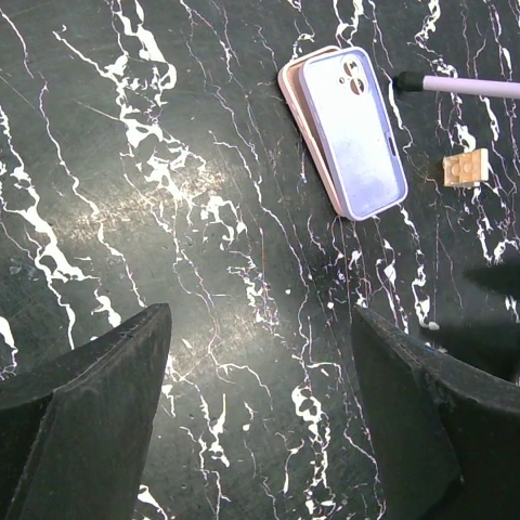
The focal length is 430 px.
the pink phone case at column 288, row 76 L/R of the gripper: Right
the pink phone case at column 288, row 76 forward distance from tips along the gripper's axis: 0.289 metres
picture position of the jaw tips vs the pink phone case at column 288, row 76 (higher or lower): Lower
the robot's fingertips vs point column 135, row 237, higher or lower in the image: Lower
